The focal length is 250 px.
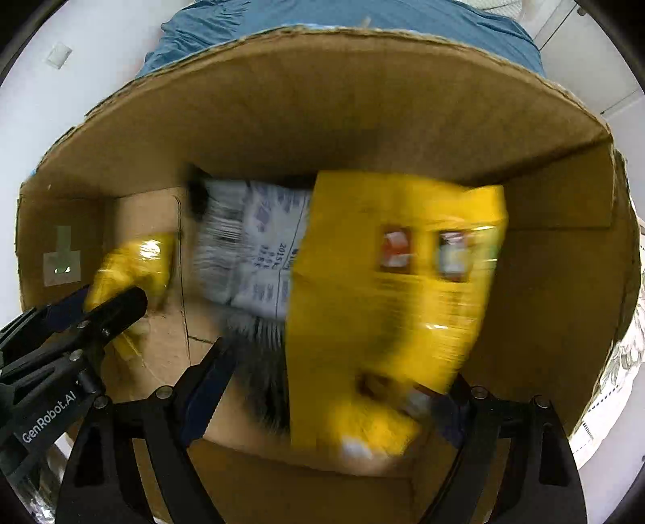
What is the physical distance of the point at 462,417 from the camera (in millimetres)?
62

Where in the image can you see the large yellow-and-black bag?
(383, 290)

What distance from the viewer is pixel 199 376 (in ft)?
0.259

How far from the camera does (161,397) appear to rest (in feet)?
0.206

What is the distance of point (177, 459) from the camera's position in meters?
0.041
